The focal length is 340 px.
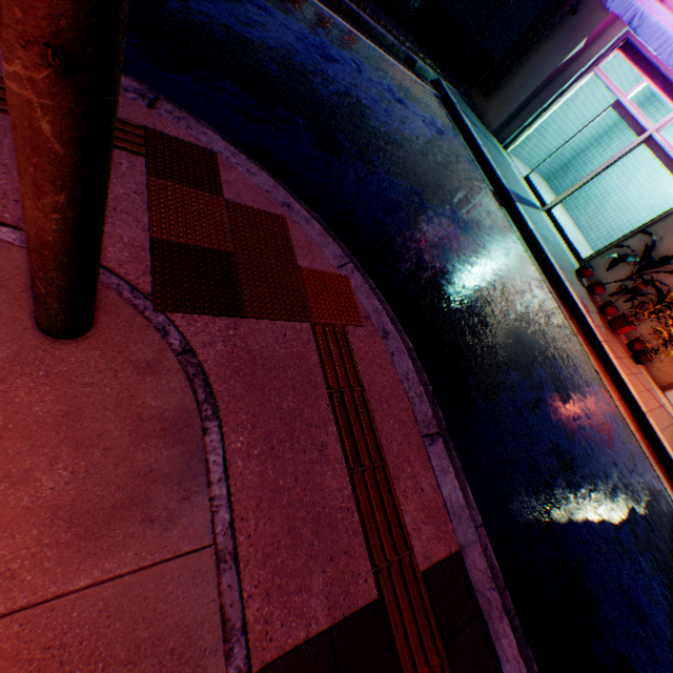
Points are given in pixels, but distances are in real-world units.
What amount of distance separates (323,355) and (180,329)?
90 centimetres

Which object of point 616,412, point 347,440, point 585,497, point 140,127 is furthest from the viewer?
point 616,412

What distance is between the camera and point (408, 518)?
81.6 inches

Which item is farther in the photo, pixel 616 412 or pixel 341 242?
pixel 616 412

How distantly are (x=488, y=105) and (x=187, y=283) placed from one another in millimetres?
11775

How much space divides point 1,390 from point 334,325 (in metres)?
1.78

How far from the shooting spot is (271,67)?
14.4 ft

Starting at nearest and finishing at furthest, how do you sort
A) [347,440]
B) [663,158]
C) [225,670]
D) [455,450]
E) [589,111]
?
[225,670] → [347,440] → [455,450] → [663,158] → [589,111]

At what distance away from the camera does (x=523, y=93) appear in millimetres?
9281

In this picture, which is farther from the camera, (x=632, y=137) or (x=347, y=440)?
(x=632, y=137)

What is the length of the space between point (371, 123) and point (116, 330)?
542 centimetres

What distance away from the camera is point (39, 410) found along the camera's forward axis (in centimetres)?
133

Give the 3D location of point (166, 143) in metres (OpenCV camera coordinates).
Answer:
(-1.20, -1.37, 2.38)

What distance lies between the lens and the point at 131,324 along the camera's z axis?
169cm

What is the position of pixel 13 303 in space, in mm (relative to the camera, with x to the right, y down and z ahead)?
(-1391, -142, 1447)

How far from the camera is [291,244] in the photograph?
8.66 ft

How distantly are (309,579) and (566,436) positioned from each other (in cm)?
400

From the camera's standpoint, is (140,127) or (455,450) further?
(455,450)

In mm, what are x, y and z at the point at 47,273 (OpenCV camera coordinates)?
(-979, -212, 1142)

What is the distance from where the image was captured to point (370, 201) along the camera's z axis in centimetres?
420

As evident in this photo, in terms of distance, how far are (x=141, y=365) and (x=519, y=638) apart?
309 cm

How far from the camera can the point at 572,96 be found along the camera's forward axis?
29.8ft

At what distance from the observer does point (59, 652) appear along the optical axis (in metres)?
1.08
